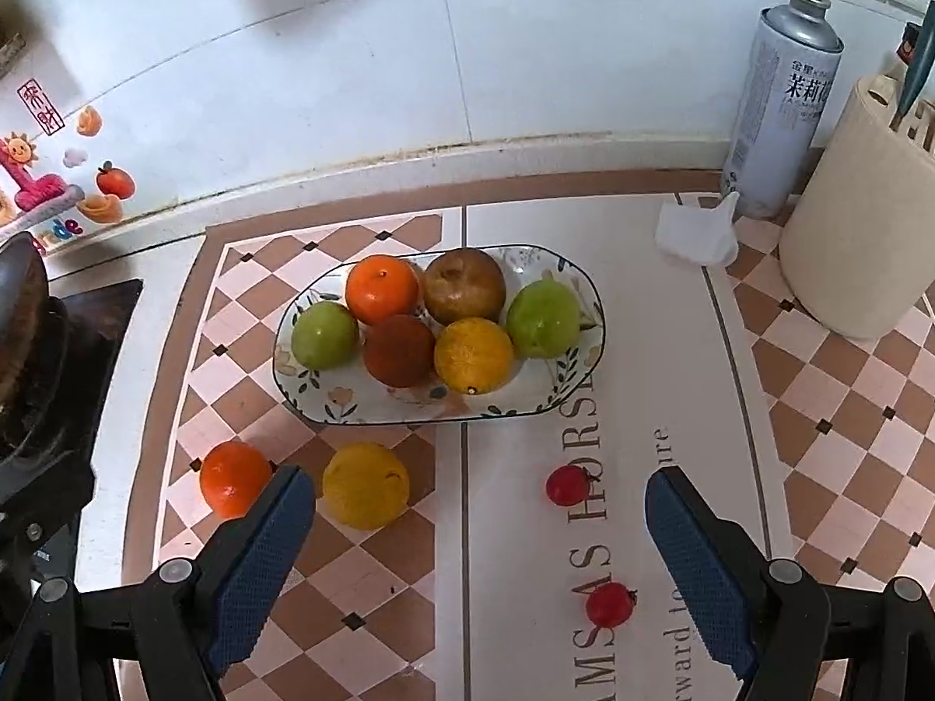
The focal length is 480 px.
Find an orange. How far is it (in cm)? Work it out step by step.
Position in the image: (384, 285)
Endpoints: (345, 299), (417, 275)
Size in the image = sqrt((417 - 345)**2 + (299 - 275)**2) = 76 px
True size ~ 6.2 cm
Depth = focal length * true size / size in the image = 480 * 6.2 / 76 = 39.2 cm
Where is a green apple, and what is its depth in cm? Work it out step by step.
Position in the image: (544, 313)
Endpoints: (542, 278), (542, 357)
Size in the image = 357 - 278 = 79 px
True size ~ 5.9 cm
Depth = focal length * true size / size in the image = 480 * 5.9 / 79 = 35.8 cm
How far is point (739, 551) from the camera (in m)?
0.07
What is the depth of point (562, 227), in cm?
45.4
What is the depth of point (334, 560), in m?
0.33
